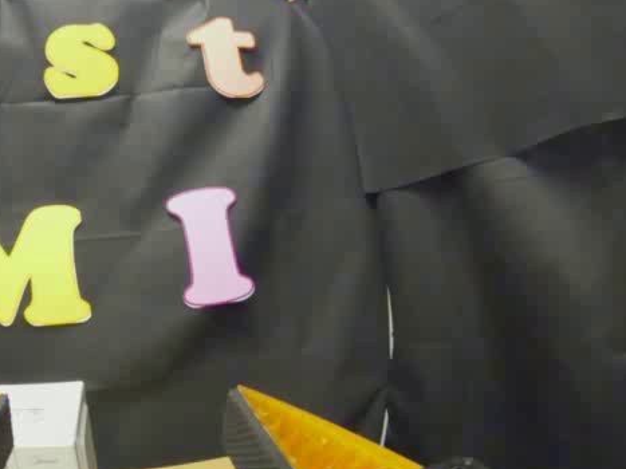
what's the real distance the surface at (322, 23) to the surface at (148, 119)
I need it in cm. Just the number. 69
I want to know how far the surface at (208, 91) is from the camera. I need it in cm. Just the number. 103
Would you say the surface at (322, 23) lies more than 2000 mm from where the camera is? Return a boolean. false
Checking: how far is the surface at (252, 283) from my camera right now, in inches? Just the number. 39
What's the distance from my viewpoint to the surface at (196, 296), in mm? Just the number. 924
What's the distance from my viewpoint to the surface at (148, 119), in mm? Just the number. 941
